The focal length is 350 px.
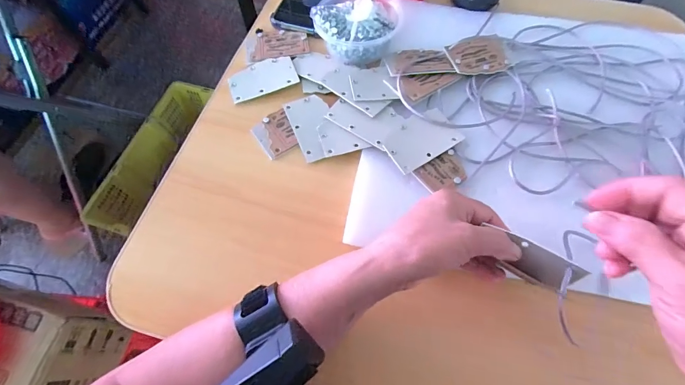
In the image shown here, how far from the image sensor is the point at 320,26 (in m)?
0.413

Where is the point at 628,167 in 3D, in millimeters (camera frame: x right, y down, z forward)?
(301, -27, 364)

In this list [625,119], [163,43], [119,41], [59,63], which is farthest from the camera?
[163,43]

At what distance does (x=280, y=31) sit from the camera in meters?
0.475

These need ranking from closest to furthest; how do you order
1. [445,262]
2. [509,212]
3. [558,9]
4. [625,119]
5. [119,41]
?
[445,262], [509,212], [625,119], [558,9], [119,41]

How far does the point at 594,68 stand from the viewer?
1.370 feet

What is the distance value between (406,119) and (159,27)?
1.589 m

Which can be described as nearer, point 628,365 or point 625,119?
point 628,365

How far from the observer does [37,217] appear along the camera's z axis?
3.443ft

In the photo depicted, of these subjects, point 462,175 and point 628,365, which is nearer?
point 628,365

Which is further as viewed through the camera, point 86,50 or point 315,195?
point 86,50

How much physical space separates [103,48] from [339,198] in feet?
4.939

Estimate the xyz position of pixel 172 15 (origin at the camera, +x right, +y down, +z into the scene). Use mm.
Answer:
(-772, -809, 1544)

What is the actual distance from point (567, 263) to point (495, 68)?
0.811ft

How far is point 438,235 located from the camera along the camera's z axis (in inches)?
10.06

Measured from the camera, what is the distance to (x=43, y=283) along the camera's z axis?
961 millimetres

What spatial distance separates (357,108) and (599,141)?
10.63 inches

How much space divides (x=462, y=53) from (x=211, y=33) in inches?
63.70

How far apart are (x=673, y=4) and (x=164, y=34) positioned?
2.029m

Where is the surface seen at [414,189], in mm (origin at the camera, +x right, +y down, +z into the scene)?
(75, -4, 359)

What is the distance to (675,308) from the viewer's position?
17.6 centimetres

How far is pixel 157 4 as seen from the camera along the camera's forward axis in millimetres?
1483

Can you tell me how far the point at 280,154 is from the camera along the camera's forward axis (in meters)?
0.391
